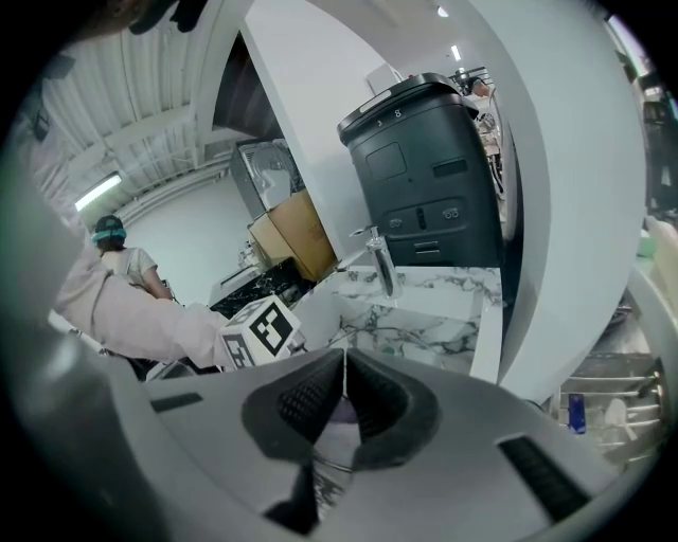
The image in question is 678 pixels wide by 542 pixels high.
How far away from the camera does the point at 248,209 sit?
1618 millimetres

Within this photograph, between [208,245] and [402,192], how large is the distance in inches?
133.15

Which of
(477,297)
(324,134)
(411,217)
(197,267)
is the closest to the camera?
(477,297)

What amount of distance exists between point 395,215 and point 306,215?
466 millimetres

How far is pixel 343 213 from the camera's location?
0.843 meters

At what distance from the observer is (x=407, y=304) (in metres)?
0.328

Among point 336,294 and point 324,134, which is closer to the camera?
point 336,294

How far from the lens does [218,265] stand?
8.541ft

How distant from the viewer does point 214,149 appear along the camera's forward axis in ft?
5.900

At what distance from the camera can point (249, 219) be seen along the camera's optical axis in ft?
9.629

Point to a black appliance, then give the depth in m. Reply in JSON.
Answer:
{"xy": [425, 169], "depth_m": 0.480}

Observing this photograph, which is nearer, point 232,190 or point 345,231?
point 345,231

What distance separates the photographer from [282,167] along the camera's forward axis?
143.5 centimetres

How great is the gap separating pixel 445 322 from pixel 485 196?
0.491 metres

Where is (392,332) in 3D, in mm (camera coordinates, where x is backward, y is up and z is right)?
(-386, -166, 124)

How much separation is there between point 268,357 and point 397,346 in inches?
13.09

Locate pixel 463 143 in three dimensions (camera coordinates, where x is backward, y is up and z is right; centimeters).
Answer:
(-36.8, 40.9, 38.9)

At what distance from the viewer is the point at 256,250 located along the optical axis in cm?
114.2
